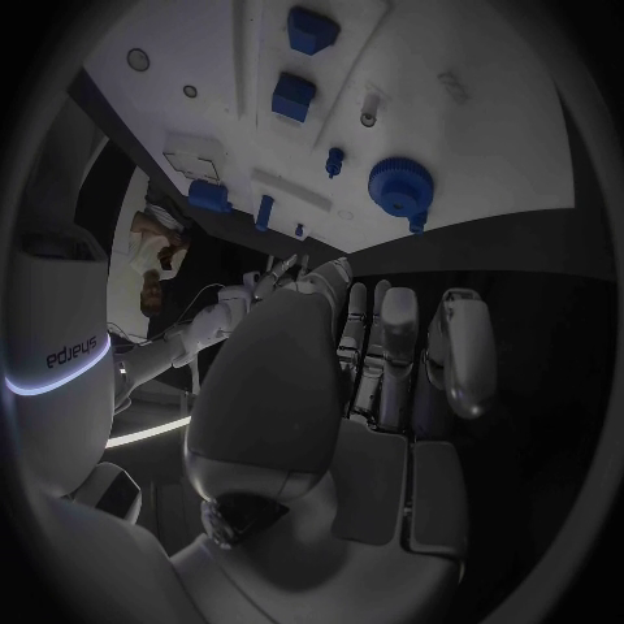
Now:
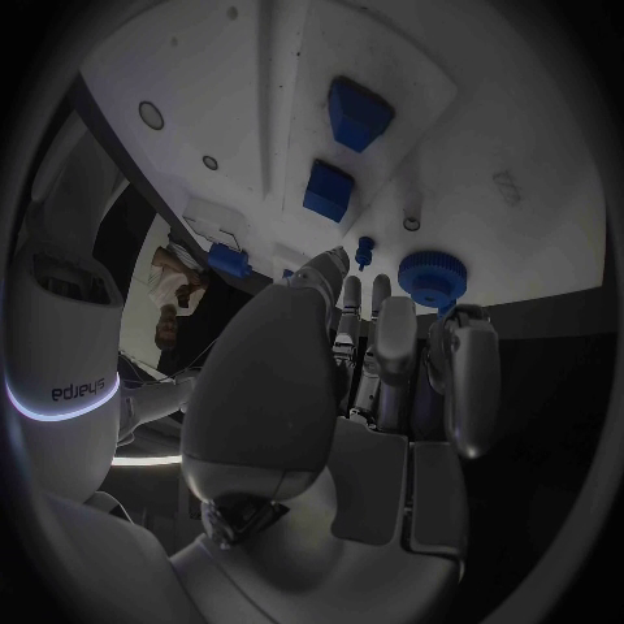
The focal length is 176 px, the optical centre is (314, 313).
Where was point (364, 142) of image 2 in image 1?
[316, 48]
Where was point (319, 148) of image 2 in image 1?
[283, 63]
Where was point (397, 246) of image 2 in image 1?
[364, 154]
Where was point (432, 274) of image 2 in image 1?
[397, 178]
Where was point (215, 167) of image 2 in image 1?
[194, 94]
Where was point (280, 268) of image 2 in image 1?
[258, 195]
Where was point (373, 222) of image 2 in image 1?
[339, 131]
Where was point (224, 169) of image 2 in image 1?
[202, 95]
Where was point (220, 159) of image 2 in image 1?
[199, 86]
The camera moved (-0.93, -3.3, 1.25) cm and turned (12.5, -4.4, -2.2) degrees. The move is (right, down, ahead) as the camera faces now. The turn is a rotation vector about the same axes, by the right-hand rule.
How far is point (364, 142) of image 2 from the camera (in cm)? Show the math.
In image 1: (316, 48)
Lens distortion: too large to triangulate
Depth ≈ 4.4 cm
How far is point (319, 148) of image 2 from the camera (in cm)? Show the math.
In image 1: (283, 63)
Lens distortion: too large to triangulate
Depth ≈ 6.8 cm
